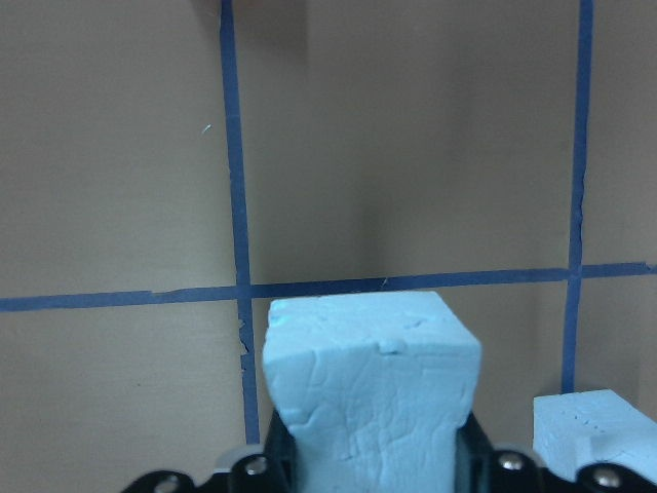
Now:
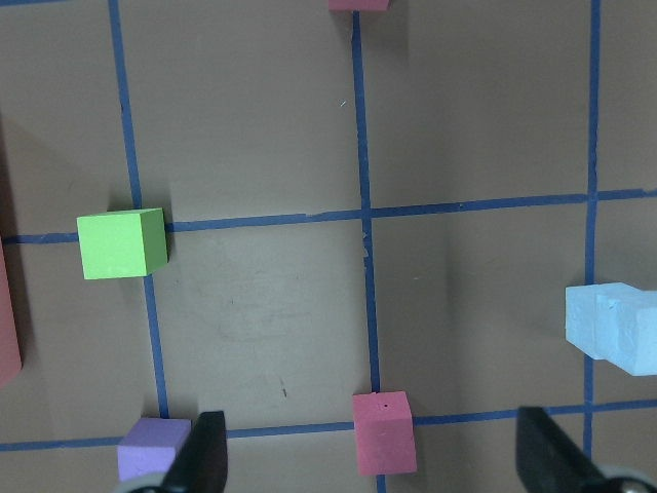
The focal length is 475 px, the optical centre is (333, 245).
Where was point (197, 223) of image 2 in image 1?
out of view
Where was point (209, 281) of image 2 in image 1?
[3, 390]
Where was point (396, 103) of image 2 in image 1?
[290, 128]
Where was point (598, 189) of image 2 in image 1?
[584, 262]
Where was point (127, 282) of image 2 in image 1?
out of view
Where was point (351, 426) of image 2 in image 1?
out of view
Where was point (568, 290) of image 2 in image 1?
[537, 401]
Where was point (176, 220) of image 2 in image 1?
out of view
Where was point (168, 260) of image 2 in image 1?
out of view
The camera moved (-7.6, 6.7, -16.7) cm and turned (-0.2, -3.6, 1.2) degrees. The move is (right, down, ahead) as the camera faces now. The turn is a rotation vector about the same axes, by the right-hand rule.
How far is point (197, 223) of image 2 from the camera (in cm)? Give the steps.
Match in image 1: out of view, so can't triangulate
Depth ≈ 50.7 cm
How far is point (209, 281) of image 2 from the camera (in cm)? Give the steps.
Match in image 1: (3, 390)
Lens distortion: small
Without the rotation = (3, 390) rotated by (0.2, 3.6, -1.2) degrees = (49, 389)
Parallax in x = 49 - 209 = -160 px
Pixels from centre = 49 - 333 = -284 px
Depth = (focal length × move right - pixels from centre × move ahead) / parallax = (475 × (-7.6) - (-284) × (-16.7)) / (-160) = (-3610 - 4742.8) / (-160) = -8352.8 / (-160) = 52.2 cm
